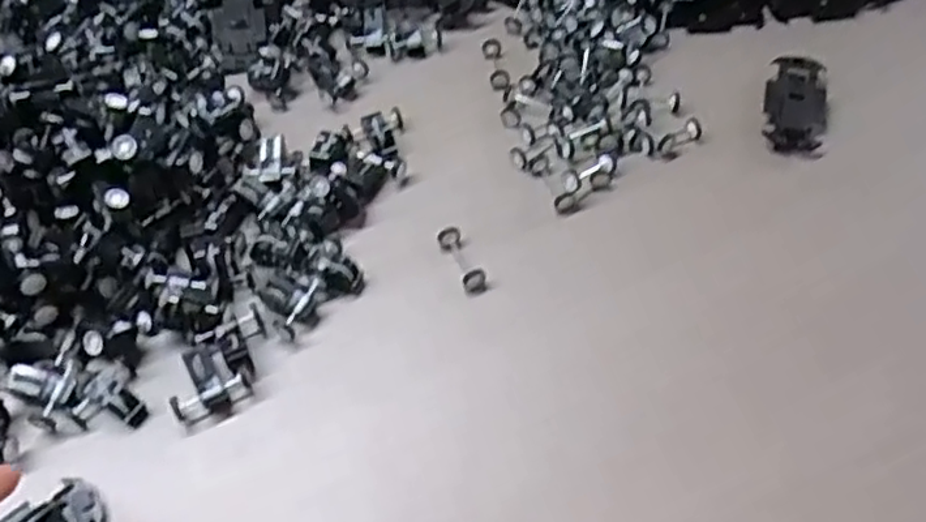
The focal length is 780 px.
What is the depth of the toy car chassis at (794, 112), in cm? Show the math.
Opposite edges: (795, 55), (792, 153)
Physical span ~ 5.0 cm
Apparent span = sqrt((795 - 792)**2 + (153 - 55)**2) = 98 px
Distance = focal length * physical span / apparent span = 780 * 5.0 / 98 = 39.8 cm
